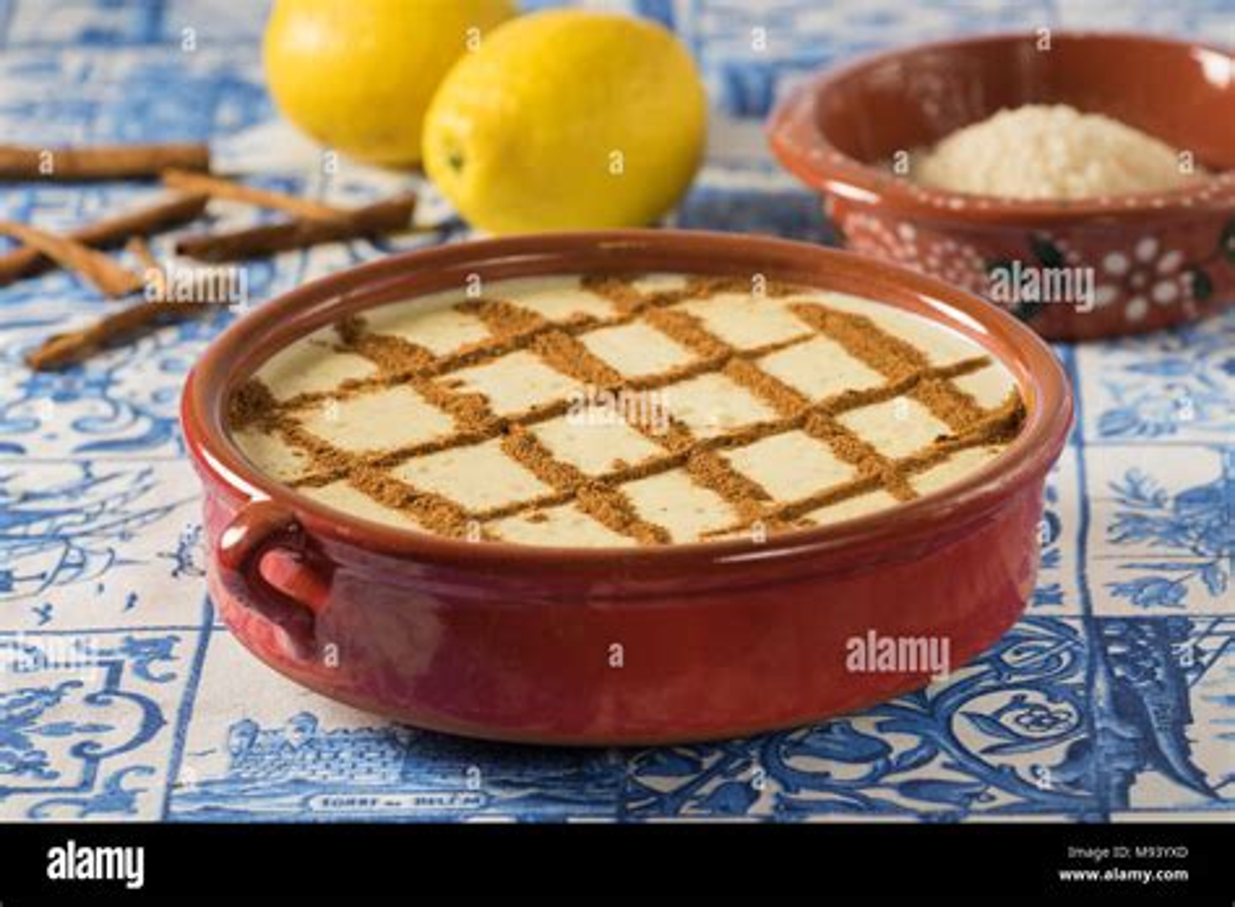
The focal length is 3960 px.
The real-world length of the dish rim located at (626,246) comes to approximately 8 inches.
The depth at the cinnamon stick located at (300,233) is 46 inches.
Between the dish rim located at (626,246) and the red ceramic dish located at (605,600), the one that lies farther from the camera is the dish rim.
The actual length of the red ceramic dish located at (605,600) is close to 7 inches.
Measured end to end, the cinnamon stick located at (300,233) is approximately 3 inches.
